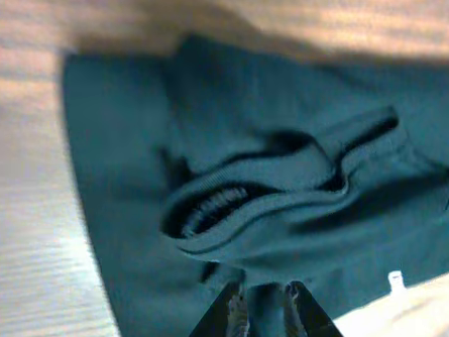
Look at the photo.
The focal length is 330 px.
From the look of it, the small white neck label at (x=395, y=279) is 10.2 inches from the camera.
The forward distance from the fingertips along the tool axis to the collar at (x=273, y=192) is 4.5 inches.
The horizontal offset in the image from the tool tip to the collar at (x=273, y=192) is 0.2 inches right.
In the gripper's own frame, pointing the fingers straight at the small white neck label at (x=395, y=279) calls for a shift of 4.0 inches right and 4.4 inches down.
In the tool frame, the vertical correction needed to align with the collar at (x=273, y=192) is 1.0 inches down.
